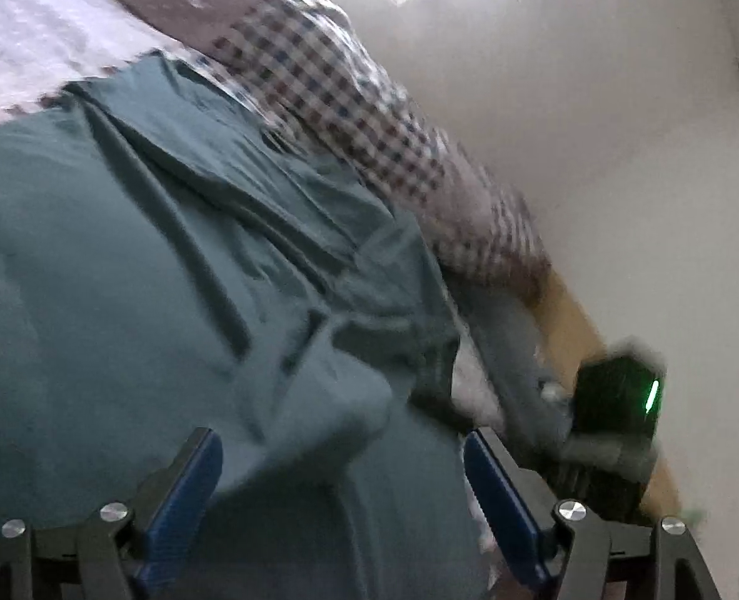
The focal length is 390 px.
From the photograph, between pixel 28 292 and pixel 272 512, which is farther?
pixel 272 512

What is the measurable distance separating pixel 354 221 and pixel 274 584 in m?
0.414

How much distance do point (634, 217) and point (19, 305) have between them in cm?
186.3

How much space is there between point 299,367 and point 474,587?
0.299 m

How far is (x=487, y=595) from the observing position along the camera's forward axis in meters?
0.328

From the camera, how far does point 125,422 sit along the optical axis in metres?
0.136

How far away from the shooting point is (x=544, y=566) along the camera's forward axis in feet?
0.198

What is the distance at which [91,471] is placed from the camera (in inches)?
4.33

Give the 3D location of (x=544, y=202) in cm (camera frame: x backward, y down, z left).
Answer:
(-167.3, -47.9, -84.3)

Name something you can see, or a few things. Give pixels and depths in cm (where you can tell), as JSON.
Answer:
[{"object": "dark teal garment", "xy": [110, 286], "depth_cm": 16.4}, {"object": "checked quilt", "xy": [322, 80], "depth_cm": 72.6}, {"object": "white wall", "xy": [660, 180]}]

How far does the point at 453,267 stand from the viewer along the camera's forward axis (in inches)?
48.47

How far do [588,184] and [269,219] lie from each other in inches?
71.67

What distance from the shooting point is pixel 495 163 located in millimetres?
1497

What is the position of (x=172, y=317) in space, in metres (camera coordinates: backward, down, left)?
(-0.193, 0.008, 0.109)

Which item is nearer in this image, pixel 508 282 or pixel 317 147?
pixel 317 147

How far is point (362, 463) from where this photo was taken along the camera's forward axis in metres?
0.265

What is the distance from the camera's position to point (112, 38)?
0.316m

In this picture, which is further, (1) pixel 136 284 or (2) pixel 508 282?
(2) pixel 508 282
